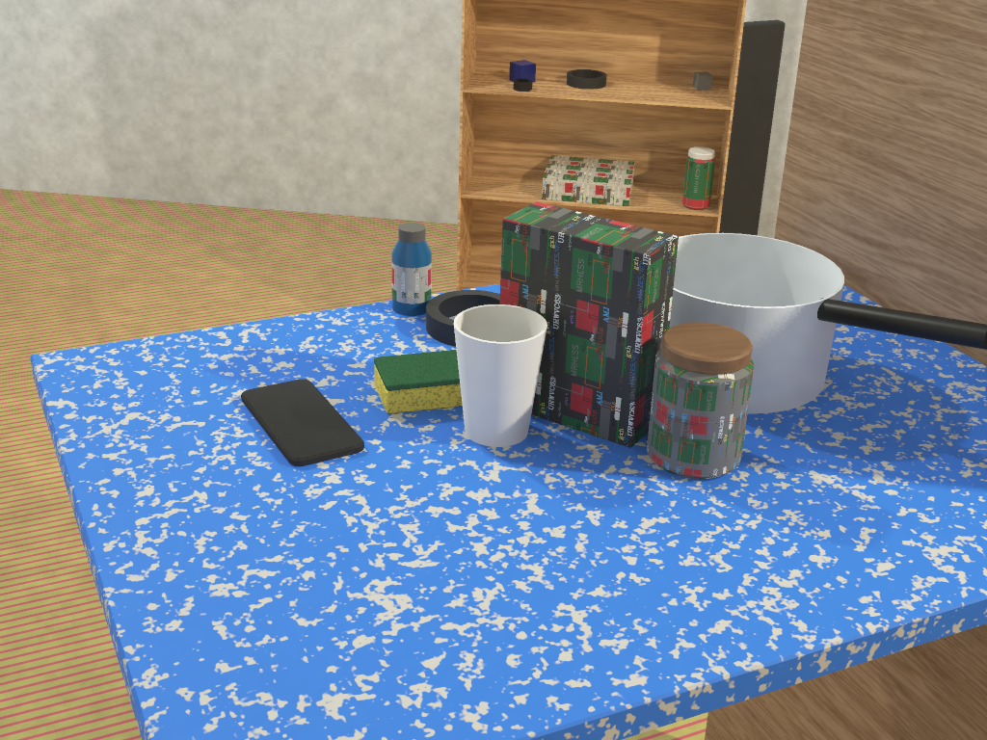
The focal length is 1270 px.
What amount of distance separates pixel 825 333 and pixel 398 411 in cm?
42.5

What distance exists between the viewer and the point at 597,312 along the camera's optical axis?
1.15m

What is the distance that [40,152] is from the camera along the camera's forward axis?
4409mm

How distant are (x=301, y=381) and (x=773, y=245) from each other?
1.713 ft

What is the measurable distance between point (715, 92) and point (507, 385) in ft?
6.56

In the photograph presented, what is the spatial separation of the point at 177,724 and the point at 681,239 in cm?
76.0

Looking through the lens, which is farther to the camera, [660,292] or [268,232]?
[268,232]

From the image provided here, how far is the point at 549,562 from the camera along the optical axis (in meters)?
1.02

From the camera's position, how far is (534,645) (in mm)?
924

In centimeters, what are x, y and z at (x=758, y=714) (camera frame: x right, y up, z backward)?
(40.0, -52.1, -192.2)

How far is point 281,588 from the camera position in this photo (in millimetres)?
975

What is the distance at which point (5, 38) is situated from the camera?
4.24 m

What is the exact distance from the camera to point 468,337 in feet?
3.69

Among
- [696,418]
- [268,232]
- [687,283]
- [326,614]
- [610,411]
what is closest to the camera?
[326,614]

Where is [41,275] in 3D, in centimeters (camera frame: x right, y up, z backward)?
(-135.4, 28.5, -381.1)

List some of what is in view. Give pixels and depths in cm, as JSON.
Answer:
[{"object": "bottle", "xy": [412, 271], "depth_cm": 140.9}, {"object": "box", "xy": [591, 313], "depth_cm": 115.1}]

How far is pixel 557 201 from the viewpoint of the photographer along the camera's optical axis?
299.9 cm

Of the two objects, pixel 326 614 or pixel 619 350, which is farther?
pixel 619 350
